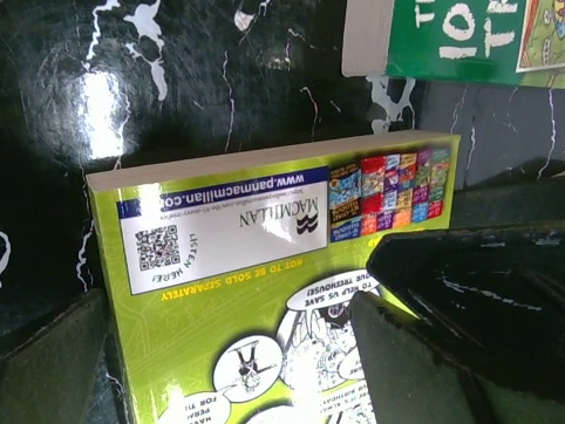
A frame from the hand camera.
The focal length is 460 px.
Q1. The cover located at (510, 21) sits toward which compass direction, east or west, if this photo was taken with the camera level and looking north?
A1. East

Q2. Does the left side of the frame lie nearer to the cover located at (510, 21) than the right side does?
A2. No

